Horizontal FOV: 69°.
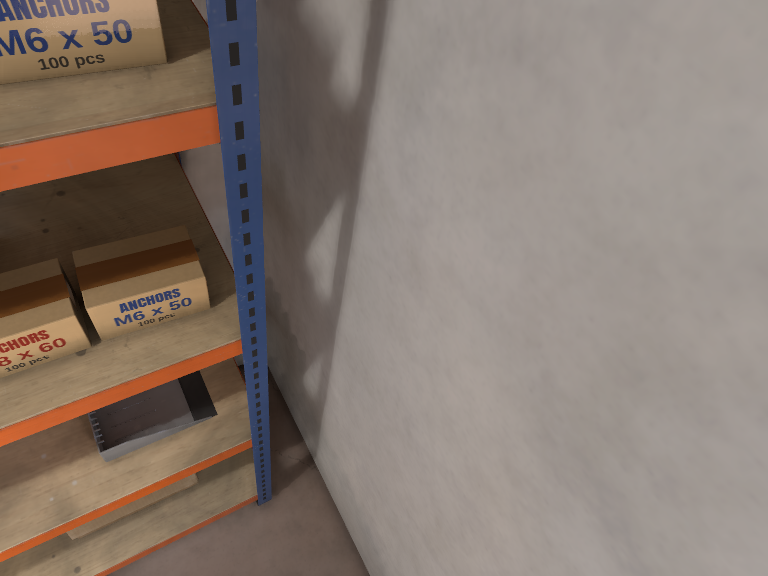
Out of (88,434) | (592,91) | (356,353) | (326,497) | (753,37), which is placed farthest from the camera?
(326,497)

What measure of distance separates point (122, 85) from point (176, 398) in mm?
801

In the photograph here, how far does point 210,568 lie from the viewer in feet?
4.622

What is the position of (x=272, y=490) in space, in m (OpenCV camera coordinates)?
(-0.310, 0.563, 1.542)

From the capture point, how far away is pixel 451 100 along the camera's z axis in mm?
498

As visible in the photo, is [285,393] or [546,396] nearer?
[546,396]

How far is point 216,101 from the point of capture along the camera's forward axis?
471 mm

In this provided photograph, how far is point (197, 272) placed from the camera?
753mm

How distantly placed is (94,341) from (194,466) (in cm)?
41.6

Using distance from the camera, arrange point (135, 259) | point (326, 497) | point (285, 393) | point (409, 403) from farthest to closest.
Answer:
1. point (285, 393)
2. point (326, 497)
3. point (409, 403)
4. point (135, 259)

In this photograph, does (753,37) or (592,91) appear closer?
(753,37)

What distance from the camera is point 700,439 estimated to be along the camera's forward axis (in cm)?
38.1

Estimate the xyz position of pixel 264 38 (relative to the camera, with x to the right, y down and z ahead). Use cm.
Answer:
(-18.3, -38.2, 85.0)

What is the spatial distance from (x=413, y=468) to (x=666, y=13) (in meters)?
0.749

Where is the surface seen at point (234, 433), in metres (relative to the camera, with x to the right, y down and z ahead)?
(-0.301, 0.293, 1.116)

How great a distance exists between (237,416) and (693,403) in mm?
935

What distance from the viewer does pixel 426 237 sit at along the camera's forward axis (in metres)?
0.617

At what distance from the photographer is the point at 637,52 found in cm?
32.8

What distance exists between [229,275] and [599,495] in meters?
0.596

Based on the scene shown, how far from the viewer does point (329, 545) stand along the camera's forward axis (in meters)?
1.483

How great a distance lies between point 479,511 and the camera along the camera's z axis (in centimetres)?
73.2

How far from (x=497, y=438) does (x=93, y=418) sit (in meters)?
0.796

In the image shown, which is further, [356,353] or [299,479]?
[299,479]
